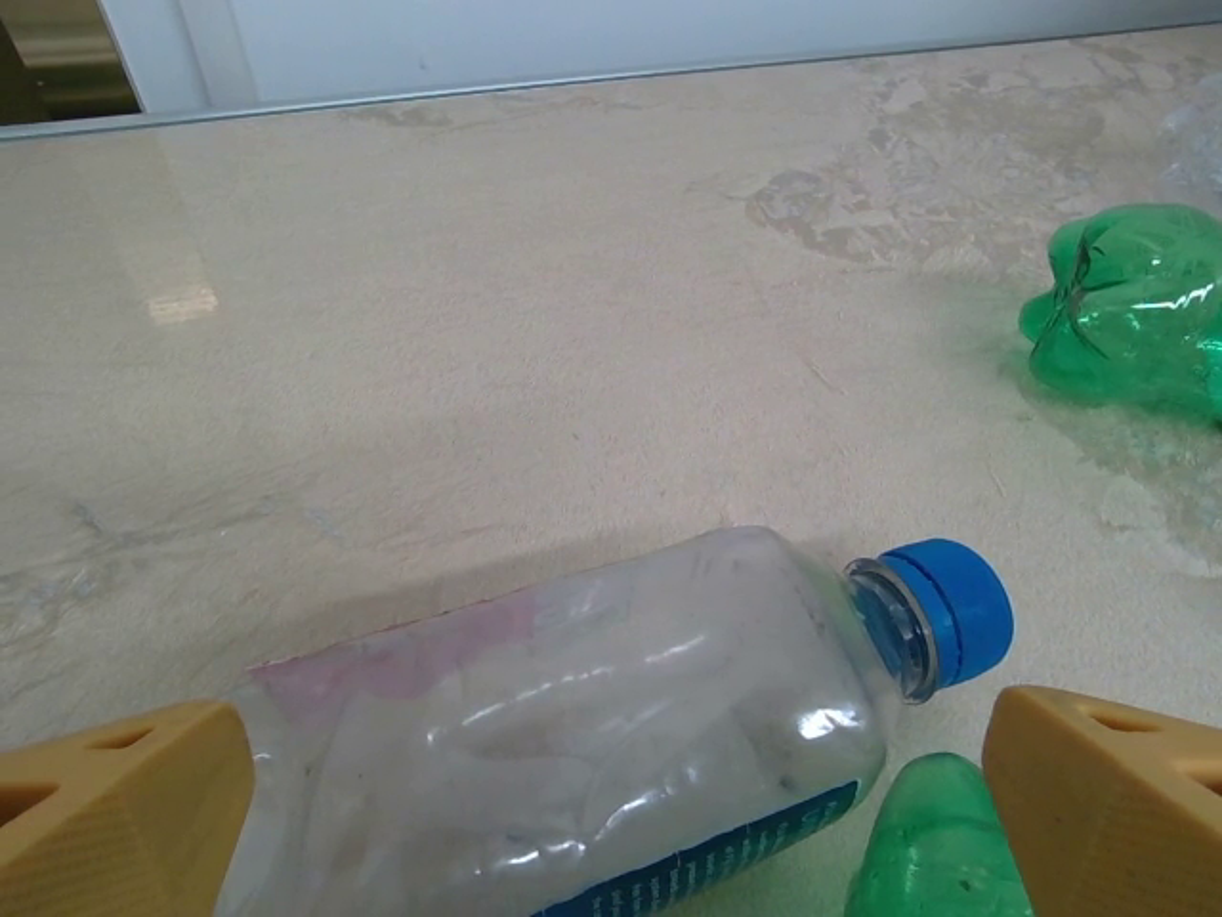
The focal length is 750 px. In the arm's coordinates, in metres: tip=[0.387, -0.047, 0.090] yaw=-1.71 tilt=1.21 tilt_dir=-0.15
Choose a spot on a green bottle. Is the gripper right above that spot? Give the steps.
Green bottle: at (1138, 304)
Where the gripper would land: (601, 797)
Error right in the picture ~ 0.158 m
Error up in the picture ~ 0.144 m
Picture right, in the arm's axes = (cos(yaw), sin(yaw)) = (cos(-1.71), sin(-1.71)) = (-0.139, -0.990)
Picture up, in the arm's axes = (-sin(yaw), cos(yaw)) = (0.990, -0.139)
Move = error right * picture right + error up * picture up = 0.158 * (-0.139, -0.990) + 0.144 * (0.990, -0.139) = (0.121, -0.176) m
New position = tip + move = (0.387, -0.047) + (0.121, -0.176) = (0.508, -0.223) m
Length of the move = sqrt(0.121**2 + (-0.176)**2) = 0.214 m
Lined up (within 0.02 m)? 0.214 >= 0.02, so no
